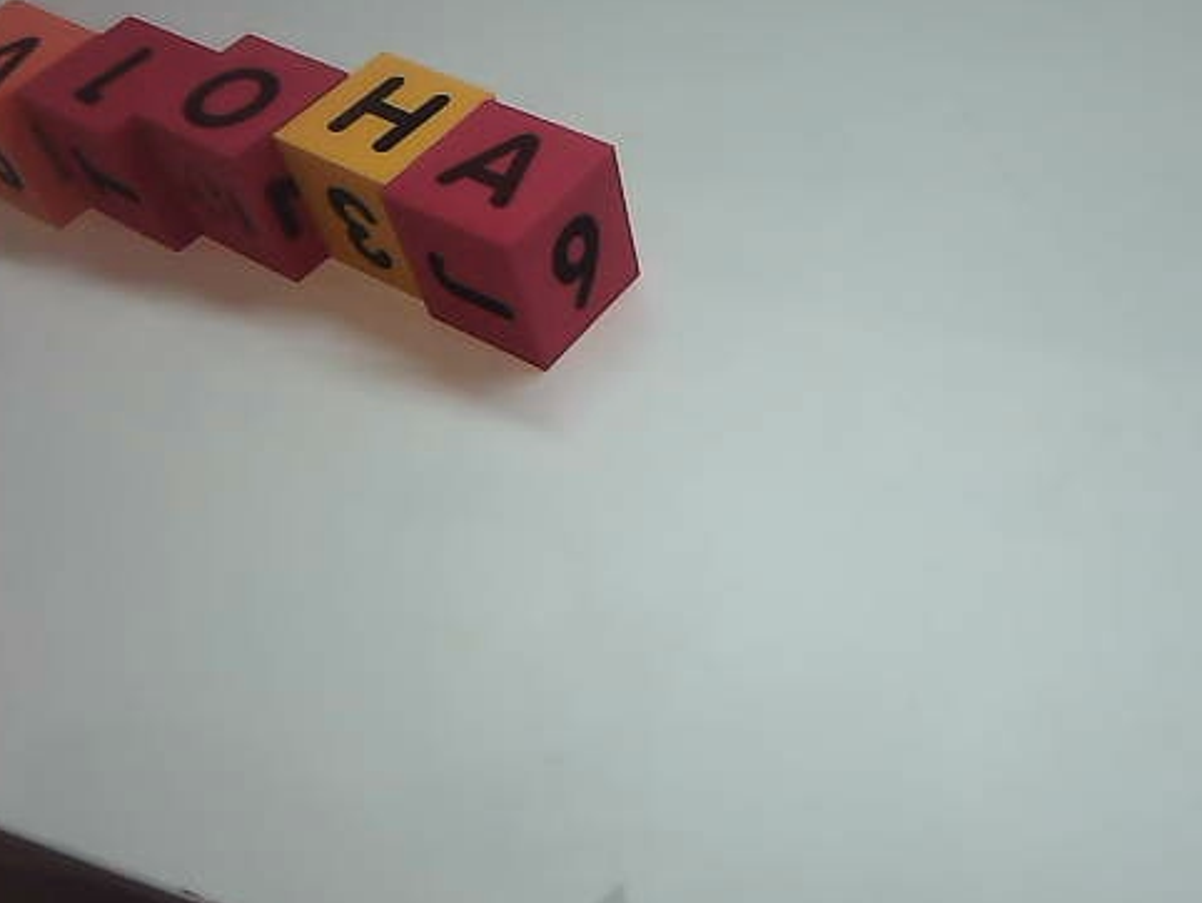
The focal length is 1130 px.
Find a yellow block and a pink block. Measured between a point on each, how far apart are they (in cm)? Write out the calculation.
Yellow block: pixel (400, 106), depth ≈ 35.8 cm
Pink block: pixel (509, 218), depth ≈ 32.2 cm
Offset across the image ≈ 6.1 cm
Depth offset = 35.8 - 32.2 = 3.6 cm
Distance = √(offset across the image² + depth offset²) = √(6.1² + 3.6²) = 7.1 cm
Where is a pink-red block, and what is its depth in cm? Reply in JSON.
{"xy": [88, 101], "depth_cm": 37.3}
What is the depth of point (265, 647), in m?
0.305
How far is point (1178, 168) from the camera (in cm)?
39.0
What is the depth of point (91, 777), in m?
0.287
